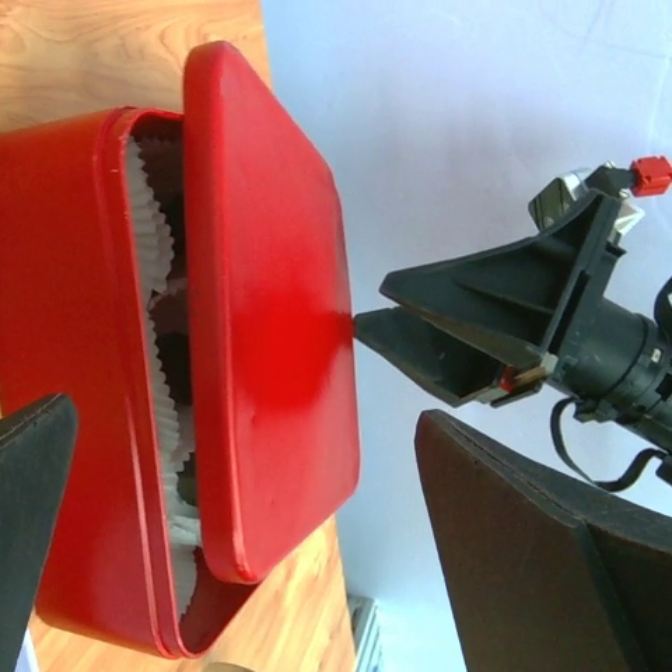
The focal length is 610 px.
<question>Measured directly from the gripper's fingertips, is the lid at most 20 centimetres away?</question>
<answer>yes</answer>
<question>Does the red box at (270, 322) fall inside a 10 centimetres radius around the gripper's fingertips?</question>
<answer>yes</answer>
